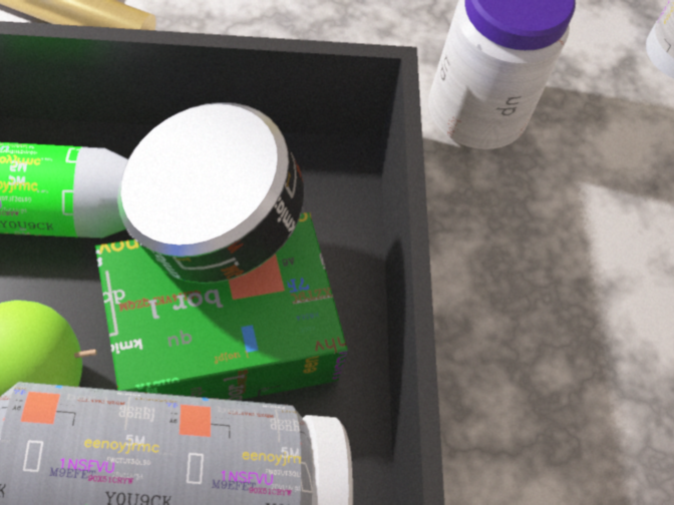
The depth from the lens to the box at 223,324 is 18.5 inches.
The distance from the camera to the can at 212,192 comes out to 17.7 inches.
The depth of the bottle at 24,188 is 19.3 inches.
